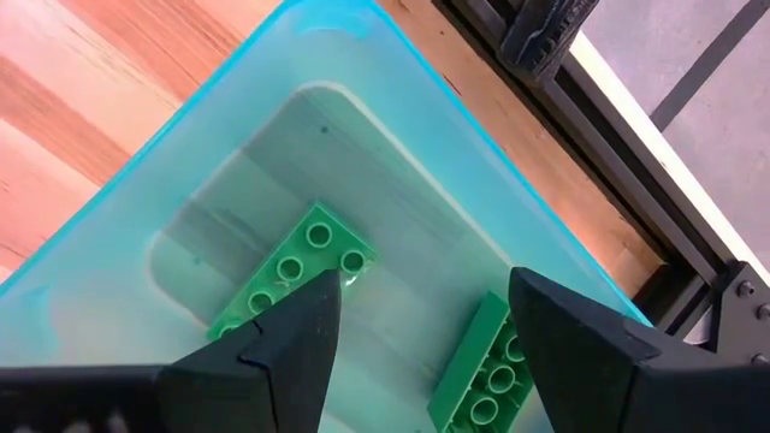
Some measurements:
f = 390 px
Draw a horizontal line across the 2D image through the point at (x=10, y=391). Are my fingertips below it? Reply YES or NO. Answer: NO
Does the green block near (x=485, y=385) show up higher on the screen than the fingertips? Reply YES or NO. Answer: NO
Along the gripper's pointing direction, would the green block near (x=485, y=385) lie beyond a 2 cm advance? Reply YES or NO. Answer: YES
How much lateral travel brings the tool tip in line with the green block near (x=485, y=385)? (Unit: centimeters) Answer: Right by 3.1 cm
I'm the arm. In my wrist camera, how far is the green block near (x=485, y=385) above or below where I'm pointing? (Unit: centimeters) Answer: Down by 7.6 cm
